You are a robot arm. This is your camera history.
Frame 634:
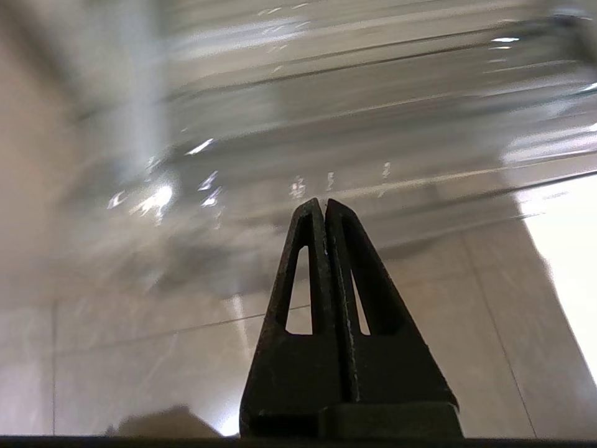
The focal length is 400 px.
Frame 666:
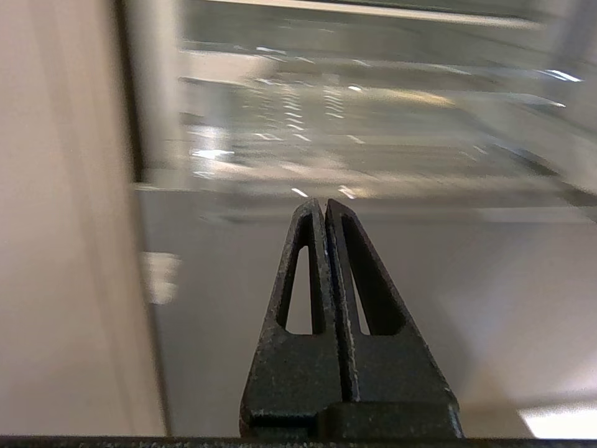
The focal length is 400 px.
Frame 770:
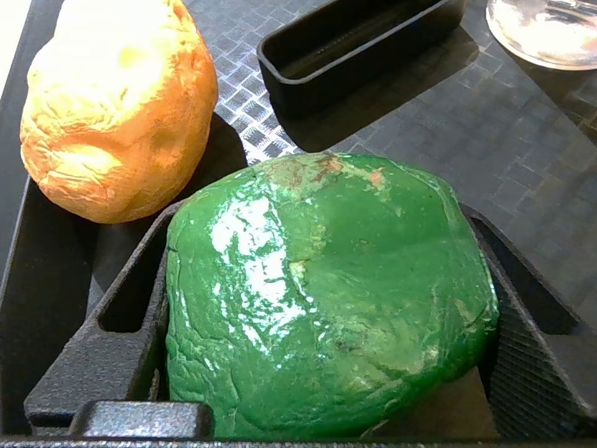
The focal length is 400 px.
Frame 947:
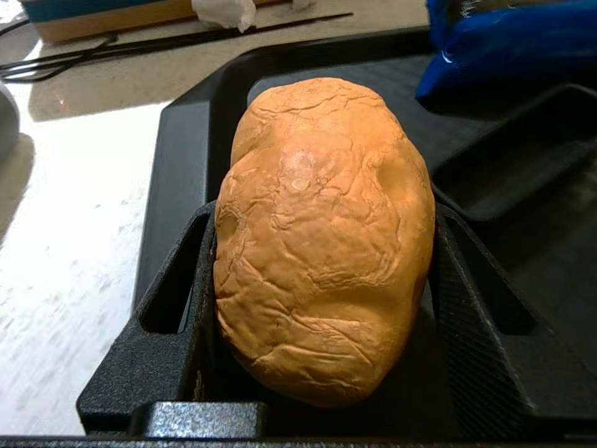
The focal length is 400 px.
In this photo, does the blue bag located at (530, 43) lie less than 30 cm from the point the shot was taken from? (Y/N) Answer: Y.
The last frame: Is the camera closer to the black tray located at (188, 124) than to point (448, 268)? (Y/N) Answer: N.
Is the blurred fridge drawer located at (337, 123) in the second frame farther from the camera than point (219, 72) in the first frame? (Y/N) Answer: Y.
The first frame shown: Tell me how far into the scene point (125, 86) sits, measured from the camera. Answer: 42.4 cm.
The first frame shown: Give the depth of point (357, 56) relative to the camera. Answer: 45.2 cm.
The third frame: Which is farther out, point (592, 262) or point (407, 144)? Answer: Point (407, 144).
